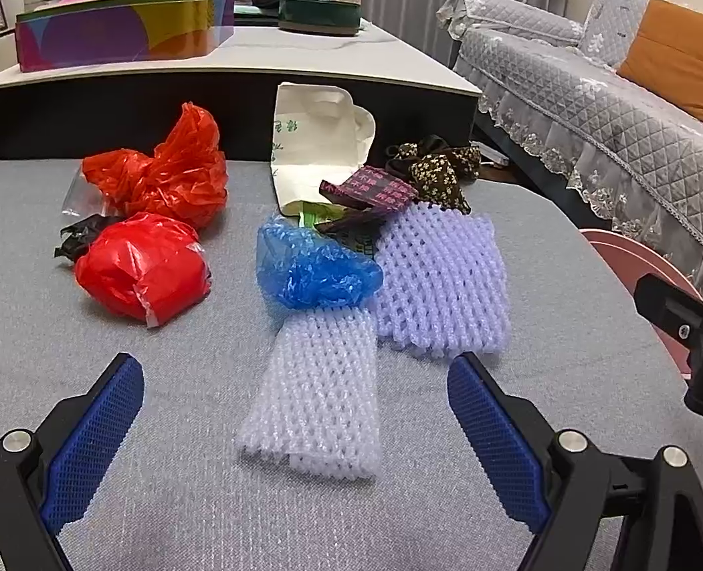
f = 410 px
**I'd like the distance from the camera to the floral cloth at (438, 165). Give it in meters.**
0.336 meters

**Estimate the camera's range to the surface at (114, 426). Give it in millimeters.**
86 millimeters

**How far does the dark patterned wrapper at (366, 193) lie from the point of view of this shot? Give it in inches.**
12.1 inches

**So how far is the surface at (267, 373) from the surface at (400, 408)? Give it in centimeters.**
7.4 centimeters

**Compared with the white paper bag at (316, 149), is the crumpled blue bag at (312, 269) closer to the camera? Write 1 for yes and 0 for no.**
1

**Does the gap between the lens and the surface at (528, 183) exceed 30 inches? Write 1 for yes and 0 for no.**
1

